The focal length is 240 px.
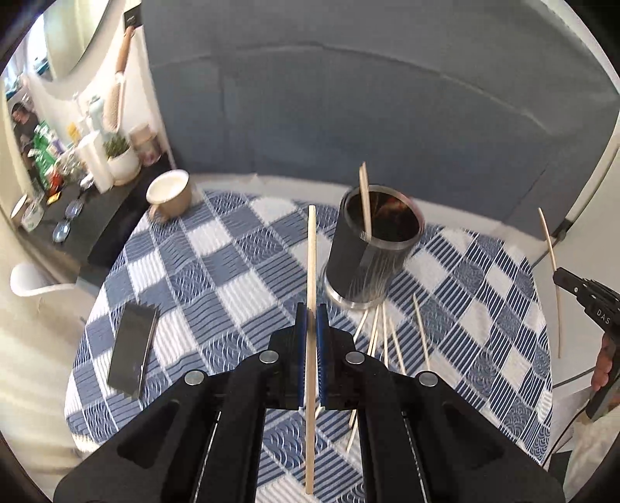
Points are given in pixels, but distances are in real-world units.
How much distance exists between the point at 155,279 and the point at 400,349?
43.7 centimetres

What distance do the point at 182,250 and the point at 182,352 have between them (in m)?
0.197

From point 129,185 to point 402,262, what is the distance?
58.5 centimetres

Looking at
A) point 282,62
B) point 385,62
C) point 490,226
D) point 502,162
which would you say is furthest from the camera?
point 490,226

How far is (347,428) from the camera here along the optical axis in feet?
0.841

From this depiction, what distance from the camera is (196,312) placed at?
343 millimetres

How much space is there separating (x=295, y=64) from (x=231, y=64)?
0.123 m

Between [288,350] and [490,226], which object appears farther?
[490,226]

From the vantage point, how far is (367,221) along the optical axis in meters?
0.292

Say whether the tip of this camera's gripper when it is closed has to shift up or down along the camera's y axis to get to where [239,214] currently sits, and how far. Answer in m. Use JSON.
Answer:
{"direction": "up", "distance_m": 0.112}

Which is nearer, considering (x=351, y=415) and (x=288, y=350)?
(x=288, y=350)

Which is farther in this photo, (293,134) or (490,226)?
(490,226)

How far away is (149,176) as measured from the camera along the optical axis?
46.8 cm

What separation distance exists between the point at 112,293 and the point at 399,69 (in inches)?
26.16

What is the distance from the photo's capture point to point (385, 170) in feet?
1.577

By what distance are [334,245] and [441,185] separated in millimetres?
347

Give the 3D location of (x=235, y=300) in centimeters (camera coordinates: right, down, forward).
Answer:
(-11.7, 7.8, 36.2)

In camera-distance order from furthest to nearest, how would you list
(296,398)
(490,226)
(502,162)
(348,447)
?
(490,226)
(502,162)
(348,447)
(296,398)

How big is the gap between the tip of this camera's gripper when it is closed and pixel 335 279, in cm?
21.8

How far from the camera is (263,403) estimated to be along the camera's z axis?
0.199 ft

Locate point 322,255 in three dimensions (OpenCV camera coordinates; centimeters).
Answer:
(2.5, 0.6, 42.7)

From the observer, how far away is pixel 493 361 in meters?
0.306

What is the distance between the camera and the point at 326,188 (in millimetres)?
541

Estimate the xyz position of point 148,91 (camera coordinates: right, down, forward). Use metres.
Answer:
(-0.373, -0.372, 0.364)

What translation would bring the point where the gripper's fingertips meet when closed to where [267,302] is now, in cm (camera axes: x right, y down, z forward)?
(-6.6, 4.5, 23.5)

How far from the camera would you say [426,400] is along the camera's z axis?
0.055 metres

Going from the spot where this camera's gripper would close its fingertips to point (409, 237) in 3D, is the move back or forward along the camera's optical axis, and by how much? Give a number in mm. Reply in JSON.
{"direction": "forward", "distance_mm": 159}
